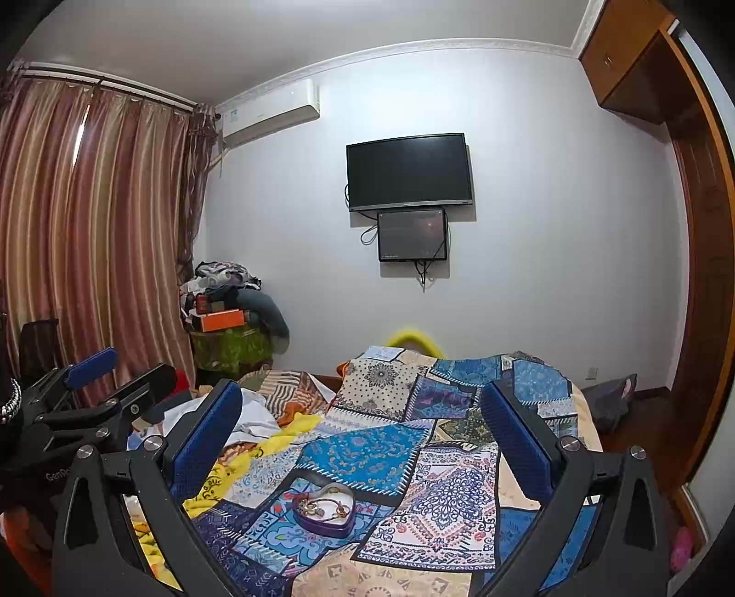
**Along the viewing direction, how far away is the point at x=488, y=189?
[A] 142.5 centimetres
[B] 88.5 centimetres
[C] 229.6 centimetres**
[A]

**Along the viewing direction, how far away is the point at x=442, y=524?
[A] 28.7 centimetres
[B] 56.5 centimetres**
[A]

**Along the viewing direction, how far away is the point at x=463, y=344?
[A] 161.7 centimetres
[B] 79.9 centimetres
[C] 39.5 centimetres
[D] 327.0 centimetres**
[A]

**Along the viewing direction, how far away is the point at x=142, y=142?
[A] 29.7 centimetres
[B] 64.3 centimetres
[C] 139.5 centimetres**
[C]

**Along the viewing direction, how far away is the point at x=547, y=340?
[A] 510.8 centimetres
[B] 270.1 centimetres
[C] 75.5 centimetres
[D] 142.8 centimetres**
[D]

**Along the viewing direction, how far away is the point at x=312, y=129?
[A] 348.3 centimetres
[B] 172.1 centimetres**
[B]

